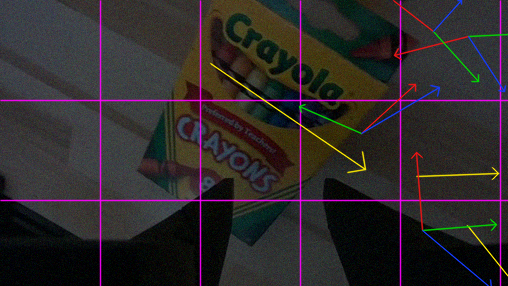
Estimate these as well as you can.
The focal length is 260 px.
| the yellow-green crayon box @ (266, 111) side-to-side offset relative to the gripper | left: 0.6 cm |
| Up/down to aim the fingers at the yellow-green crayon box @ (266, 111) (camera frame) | up |
